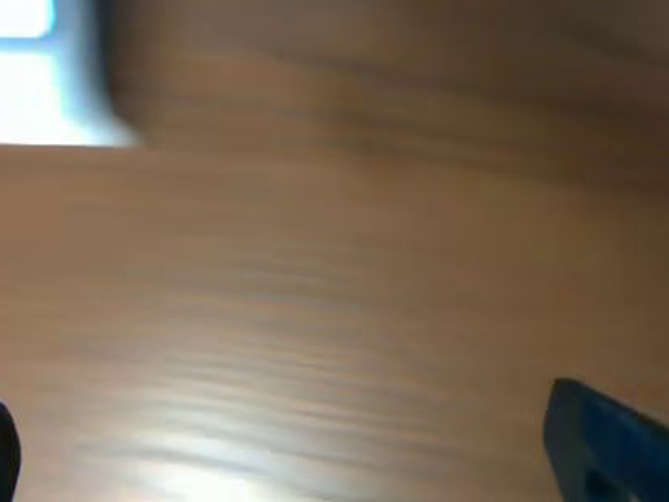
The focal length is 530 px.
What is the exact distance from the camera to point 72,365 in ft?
0.808

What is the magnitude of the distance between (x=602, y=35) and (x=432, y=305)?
4.96 inches

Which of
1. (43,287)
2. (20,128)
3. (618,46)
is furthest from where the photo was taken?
(43,287)

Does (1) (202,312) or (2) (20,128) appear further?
(1) (202,312)

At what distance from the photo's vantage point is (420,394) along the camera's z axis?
0.233m

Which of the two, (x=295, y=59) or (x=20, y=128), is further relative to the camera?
(x=295, y=59)

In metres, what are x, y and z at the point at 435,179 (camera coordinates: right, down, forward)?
(0.041, -0.030, 0.229)

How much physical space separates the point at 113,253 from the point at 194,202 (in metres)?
0.047

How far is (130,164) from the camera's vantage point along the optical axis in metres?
0.240

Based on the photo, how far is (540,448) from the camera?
0.752 feet

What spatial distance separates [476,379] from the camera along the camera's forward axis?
0.756 ft

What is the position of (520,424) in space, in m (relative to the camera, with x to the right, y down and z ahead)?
(0.075, 0.071, 0.230)

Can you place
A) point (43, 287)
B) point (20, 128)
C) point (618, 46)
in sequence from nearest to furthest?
point (20, 128), point (618, 46), point (43, 287)

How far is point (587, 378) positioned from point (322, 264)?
115 mm

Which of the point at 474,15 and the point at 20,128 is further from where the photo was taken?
the point at 474,15

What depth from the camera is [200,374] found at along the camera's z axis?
0.241m

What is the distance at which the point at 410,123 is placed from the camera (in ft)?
0.751

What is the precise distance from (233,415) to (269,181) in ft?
0.353

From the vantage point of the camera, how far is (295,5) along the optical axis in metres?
0.231

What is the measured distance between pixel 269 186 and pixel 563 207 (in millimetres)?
121

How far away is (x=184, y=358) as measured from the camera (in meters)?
0.241

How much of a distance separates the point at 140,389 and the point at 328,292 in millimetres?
101

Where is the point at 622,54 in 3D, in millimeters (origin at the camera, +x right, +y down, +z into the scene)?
(111, -77, 221)
